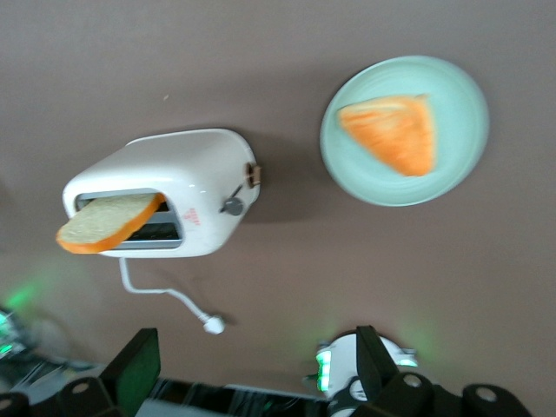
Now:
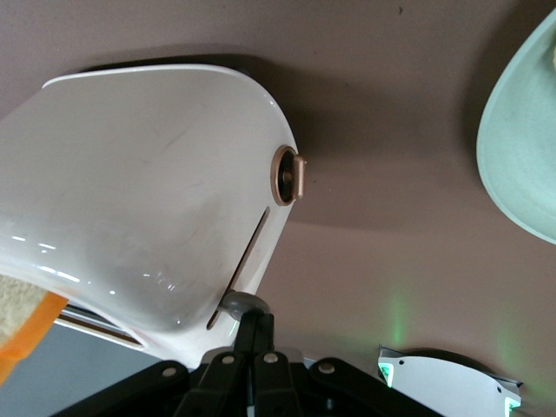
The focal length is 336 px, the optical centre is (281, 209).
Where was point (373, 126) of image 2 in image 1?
[288, 156]
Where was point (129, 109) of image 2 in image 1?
[185, 141]
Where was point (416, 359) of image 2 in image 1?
[343, 338]
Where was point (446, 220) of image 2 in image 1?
[330, 206]
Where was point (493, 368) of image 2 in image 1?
[397, 341]
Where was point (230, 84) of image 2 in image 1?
[227, 135]
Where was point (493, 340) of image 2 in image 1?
[383, 305]
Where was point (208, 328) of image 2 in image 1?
[220, 212]
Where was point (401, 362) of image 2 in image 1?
[334, 346]
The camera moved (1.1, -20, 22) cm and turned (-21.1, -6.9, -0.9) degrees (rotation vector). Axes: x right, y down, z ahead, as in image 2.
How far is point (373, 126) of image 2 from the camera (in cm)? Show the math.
In image 1: (288, 156)
Lens distortion: small
Without the rotation = (288, 156) rotated by (21.1, 6.9, 0.9) degrees = (335, 13)
Shift in y = 13 - 126 = -113 px
Pixels from centre = 13 - 209 = -196 px
Depth = (focal length * move down - pixels from centre * move ahead) / shift = (336 * (-20) - (-196) * 22) / (-113) = (-6720 - (-4312)) / (-113) = -2408 / (-113) = 21.3 cm
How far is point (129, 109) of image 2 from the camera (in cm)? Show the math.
In image 1: (185, 141)
Lens distortion: small
Without the rotation = (185, 141) rotated by (21.1, 6.9, 0.9) degrees = (219, -3)
Shift in y = -3 - 109 = -112 px
Pixels from centre = -3 - 209 = -212 px
Depth = (focal length * move down - pixels from centre * move ahead) / shift = (336 * (-20) - (-212) * 22) / (-112) = (-6720 - (-4664)) / (-112) = -2056 / (-112) = 18.4 cm
